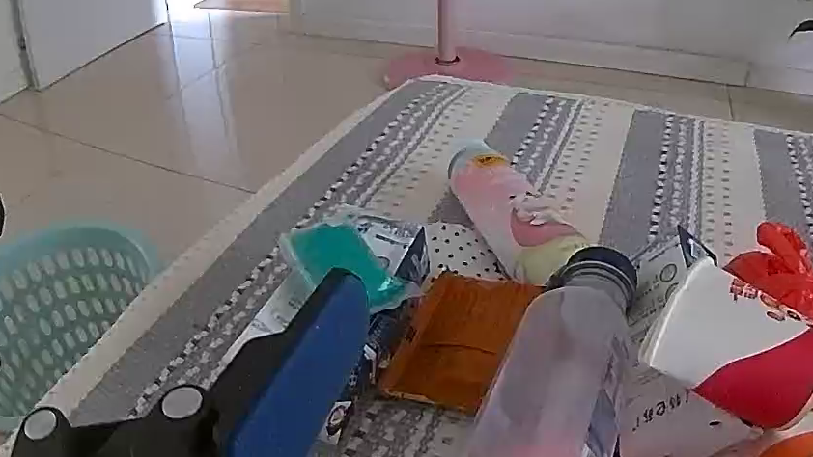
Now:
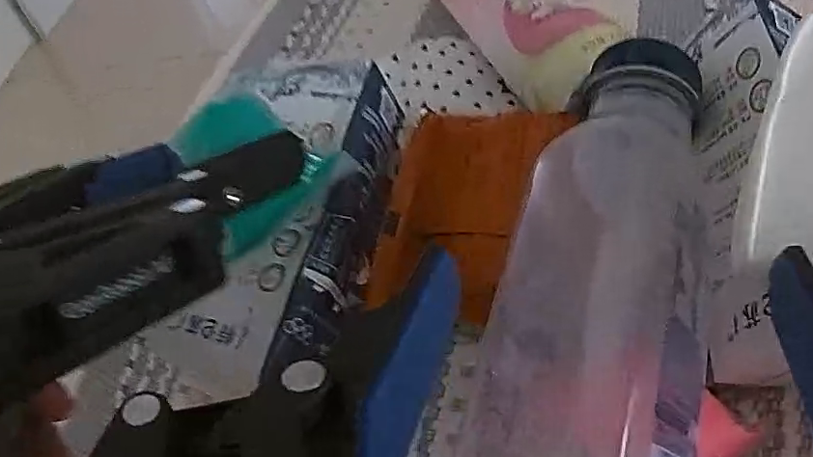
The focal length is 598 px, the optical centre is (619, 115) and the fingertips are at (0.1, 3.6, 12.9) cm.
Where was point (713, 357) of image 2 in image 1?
[621, 439]
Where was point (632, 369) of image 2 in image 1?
[570, 431]
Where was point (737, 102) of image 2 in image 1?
[657, 296]
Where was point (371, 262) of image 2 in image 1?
[392, 356]
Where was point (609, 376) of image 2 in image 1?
[555, 433]
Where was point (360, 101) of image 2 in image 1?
[411, 249]
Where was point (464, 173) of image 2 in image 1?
[469, 312]
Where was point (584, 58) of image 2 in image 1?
[562, 255]
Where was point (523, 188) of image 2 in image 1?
[509, 328]
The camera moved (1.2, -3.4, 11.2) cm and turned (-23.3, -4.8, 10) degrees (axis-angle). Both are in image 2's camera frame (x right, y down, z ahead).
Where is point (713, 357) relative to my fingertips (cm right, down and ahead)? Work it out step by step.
In image 1: (621, 439)
Lens distortion: too large to triangulate
Estimated depth ≈ 16.3 cm
Right of the camera ≈ 2.7 cm
Down from the camera ≈ 7.1 cm
From the fingertips = (right, down, depth) - fingertips = (2.7, 7.1, 16.3) - (0.1, 3.6, 12.9) = (2.6, 3.5, 3.4) cm
Between the fingers? no
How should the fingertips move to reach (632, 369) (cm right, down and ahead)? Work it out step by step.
In image 1: (570, 431)
Lens distortion: too large to triangulate
Estimated depth ≈ 11.3 cm
Right of the camera ≈ 0.3 cm
Down from the camera ≈ 5.1 cm
From the fingertips = (right, down, depth) - fingertips = (0.3, 5.1, 11.3) - (0.1, 3.6, 12.9) = (0.2, 1.5, -1.6) cm
Between the fingers? maybe
